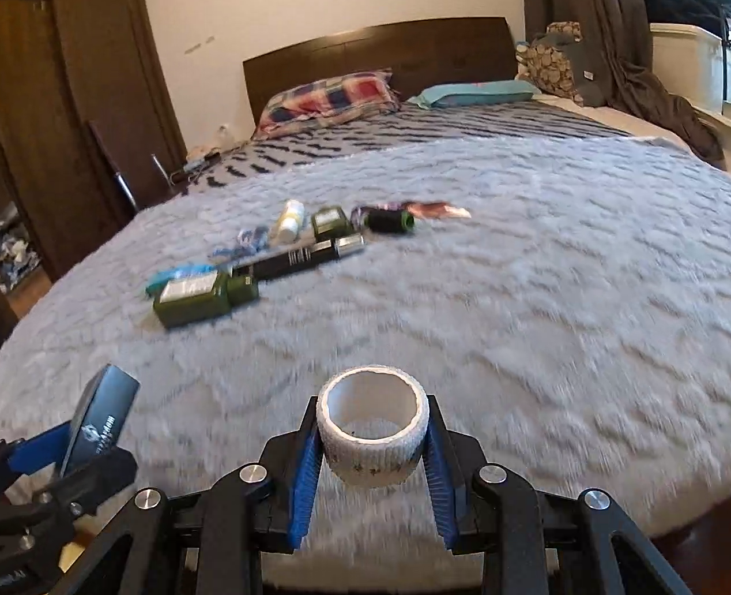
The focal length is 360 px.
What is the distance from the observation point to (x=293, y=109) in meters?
1.432

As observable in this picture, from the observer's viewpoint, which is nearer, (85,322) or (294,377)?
(294,377)

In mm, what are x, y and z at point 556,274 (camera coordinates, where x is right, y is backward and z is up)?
(147, -246, 20)

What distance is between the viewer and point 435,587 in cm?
12.1

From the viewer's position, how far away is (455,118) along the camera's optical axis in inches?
42.48

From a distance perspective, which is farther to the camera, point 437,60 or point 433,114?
point 437,60

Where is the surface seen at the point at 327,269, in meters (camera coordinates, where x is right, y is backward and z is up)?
(-0.036, -0.337, 0.027)

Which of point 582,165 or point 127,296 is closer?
point 127,296

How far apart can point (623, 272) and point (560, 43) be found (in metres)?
1.626

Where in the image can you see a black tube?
(294, 257)

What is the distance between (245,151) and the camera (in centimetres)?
141.8

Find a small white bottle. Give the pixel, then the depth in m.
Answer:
[290,219], 0.431 m

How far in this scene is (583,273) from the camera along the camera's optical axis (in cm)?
24.1

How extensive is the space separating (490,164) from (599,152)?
27.7cm

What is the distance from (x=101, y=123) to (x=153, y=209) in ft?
3.314

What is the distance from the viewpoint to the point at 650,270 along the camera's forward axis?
0.754 feet

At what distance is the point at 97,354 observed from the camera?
299 mm

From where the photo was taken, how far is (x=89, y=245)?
1.231 meters

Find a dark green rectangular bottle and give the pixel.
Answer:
(197, 299)

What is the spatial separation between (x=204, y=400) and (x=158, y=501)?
178 millimetres
